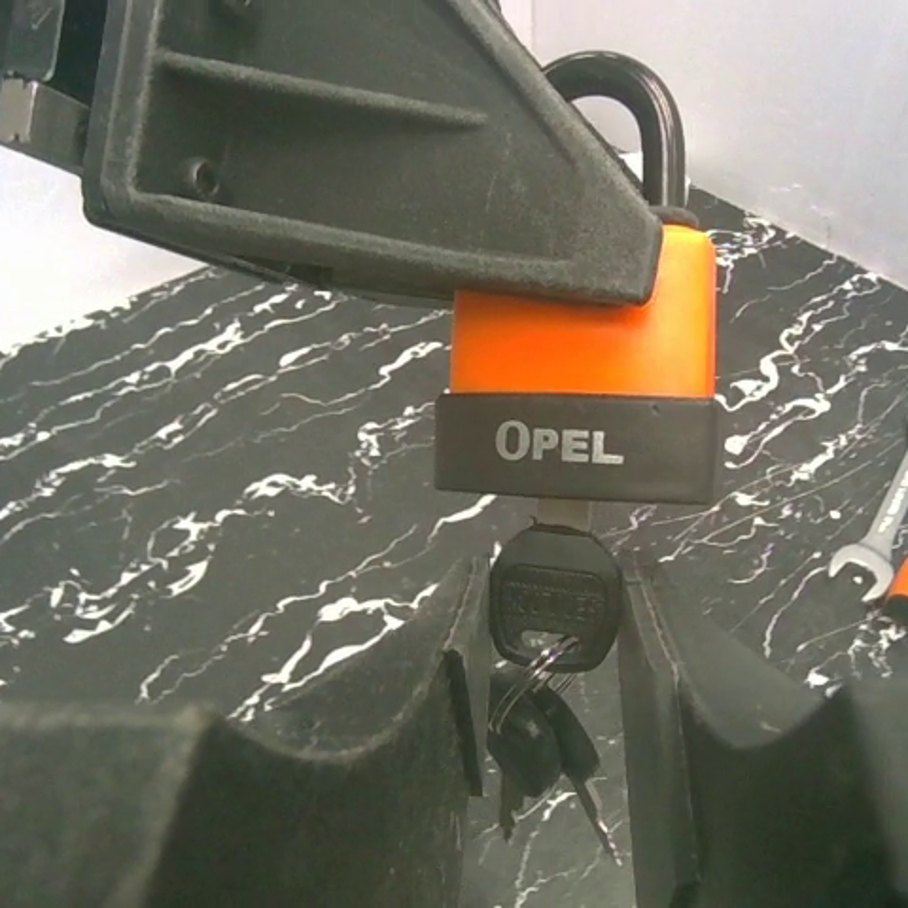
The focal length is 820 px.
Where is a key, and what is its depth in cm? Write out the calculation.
Pixel: (555, 585)
Edge pixels: (557, 526), (557, 672)
Apparent size = 672 - 526 = 146 px
Actual size ~ 2.3 cm
Depth = focal length * actual size / apparent size = 820 * 2.3 / 146 = 12.9 cm
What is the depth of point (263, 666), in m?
0.42
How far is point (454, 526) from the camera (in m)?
0.49
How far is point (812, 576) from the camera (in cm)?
47.2
